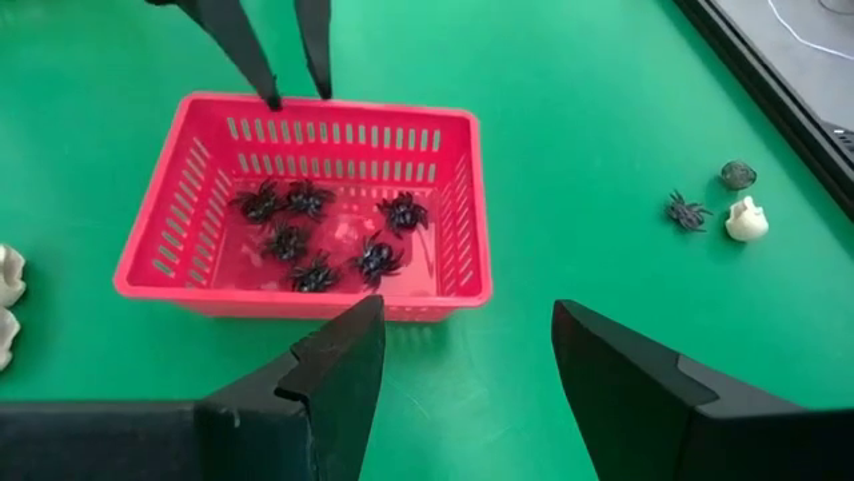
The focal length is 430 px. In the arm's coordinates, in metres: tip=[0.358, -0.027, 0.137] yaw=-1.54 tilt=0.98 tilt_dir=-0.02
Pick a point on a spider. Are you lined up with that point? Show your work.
Spider: at (689, 211)
Going straight down, the gripper lands at: (432, 427)
Offset right in the picture ≈ 0.175 m
Offset up in the picture ≈ 0.141 m
Picture right, in the arm's axes = (cos(yaw), sin(yaw)) = (cos(-1.54), sin(-1.54)) = (0.031, -1.000)
Picture up, in the arm's axes = (-sin(yaw), cos(yaw)) = (1.000, 0.031)
Move = offset right × picture right + offset up × picture up = 0.175 × (0.031, -1.000) + 0.141 × (1.000, 0.031) = (0.146, -0.171) m
Target = tip + move = (0.358, -0.027) + (0.146, -0.171) = (0.504, -0.198) m
Distance to move = √(0.146² + (-0.171)²) = 0.225 m
Lined up (within 0.02 m)? 0.225 ≥ 0.02, so no
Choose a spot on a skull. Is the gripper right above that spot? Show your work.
Skull: at (745, 218)
Going straight down, the gripper lands at: (432, 427)
Offset right in the picture ≈ 0.204 m
Offset up in the picture ≈ 0.128 m
Picture right, in the arm's axes = (cos(yaw), sin(yaw)) = (cos(-1.54), sin(-1.54)) = (0.031, -1.000)
Picture up, in the arm's axes = (-sin(yaw), cos(yaw)) = (1.000, 0.031)
Move = offset right × picture right + offset up × picture up = 0.204 × (0.031, -1.000) + 0.128 × (1.000, 0.031) = (0.134, -0.200) m
Target = tip + move = (0.358, -0.027) + (0.134, -0.200) = (0.492, -0.227) m
Distance to move = √(0.134² + (-0.200)²) = 0.241 m
Lined up (within 0.02 m)? 0.241 ≥ 0.02, so no
